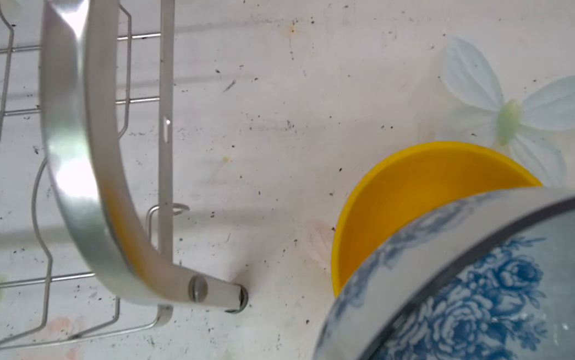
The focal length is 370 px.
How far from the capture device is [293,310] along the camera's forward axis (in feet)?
0.703

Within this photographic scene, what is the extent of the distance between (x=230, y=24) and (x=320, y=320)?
7.93 inches

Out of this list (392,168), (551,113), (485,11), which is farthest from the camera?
(485,11)

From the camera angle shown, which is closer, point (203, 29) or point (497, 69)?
point (497, 69)

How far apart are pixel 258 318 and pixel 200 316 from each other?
3.4 centimetres

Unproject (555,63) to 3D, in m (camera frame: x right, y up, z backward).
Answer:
(0.186, 0.075, -0.246)

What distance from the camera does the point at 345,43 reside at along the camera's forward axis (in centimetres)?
26.4

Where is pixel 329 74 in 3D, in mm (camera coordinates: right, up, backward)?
(30, 67, -258)

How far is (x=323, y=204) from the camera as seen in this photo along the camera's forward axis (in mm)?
231

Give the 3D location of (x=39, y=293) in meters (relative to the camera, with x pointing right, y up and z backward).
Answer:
(-0.148, -0.064, -0.232)

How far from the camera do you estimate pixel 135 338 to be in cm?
21.9

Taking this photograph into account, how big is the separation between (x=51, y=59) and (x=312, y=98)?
179 mm

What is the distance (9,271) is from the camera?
0.237 meters

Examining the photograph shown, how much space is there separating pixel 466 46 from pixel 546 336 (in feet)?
0.635

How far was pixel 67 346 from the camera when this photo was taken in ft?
0.725

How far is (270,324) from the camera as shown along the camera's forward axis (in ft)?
0.700

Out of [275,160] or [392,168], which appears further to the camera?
[275,160]

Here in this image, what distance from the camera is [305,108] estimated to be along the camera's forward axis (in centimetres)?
25.2

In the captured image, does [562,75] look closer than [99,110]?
No

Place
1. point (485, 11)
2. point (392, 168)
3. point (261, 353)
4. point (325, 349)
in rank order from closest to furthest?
1. point (325, 349)
2. point (392, 168)
3. point (261, 353)
4. point (485, 11)

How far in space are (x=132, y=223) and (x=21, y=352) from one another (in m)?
0.187

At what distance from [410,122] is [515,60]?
0.088 metres

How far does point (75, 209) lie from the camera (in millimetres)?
91
